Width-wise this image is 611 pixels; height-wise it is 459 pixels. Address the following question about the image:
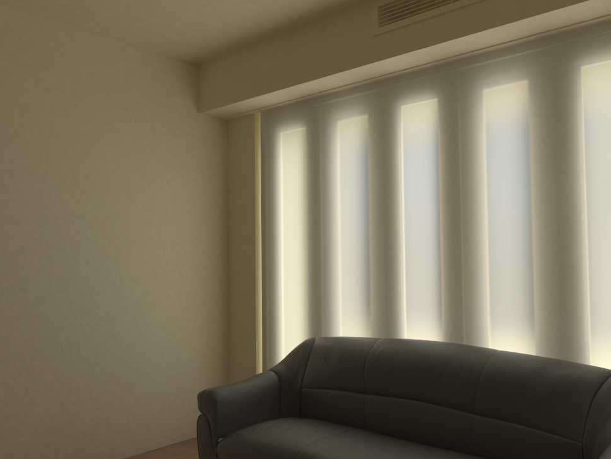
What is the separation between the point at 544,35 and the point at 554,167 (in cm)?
72

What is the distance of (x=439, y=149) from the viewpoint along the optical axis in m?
3.45

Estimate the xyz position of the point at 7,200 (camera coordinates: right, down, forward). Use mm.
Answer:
(-1846, -180, 3507)

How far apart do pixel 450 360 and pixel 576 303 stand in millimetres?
712

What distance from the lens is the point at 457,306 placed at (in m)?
3.33

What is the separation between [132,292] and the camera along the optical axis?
13.5ft

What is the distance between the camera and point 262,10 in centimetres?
363

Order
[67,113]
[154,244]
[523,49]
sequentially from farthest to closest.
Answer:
[154,244] > [67,113] > [523,49]

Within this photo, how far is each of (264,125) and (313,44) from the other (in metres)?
0.90

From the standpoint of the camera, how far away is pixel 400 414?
3048 mm

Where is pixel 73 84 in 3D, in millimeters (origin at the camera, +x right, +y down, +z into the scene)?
(-1576, -983, 3857)

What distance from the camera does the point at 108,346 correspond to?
3.96 metres

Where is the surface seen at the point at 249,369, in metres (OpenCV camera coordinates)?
(-0.46, 1.14, 4.56)

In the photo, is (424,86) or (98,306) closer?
(424,86)

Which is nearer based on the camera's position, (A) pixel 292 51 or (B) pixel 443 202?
(B) pixel 443 202

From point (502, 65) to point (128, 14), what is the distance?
7.77 feet

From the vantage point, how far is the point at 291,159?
429cm

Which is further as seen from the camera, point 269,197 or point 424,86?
point 269,197

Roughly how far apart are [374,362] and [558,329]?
39.6 inches

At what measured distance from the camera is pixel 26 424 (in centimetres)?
353

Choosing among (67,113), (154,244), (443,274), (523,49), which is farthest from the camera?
(154,244)

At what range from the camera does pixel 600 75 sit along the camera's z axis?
9.34ft

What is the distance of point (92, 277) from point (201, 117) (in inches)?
62.3
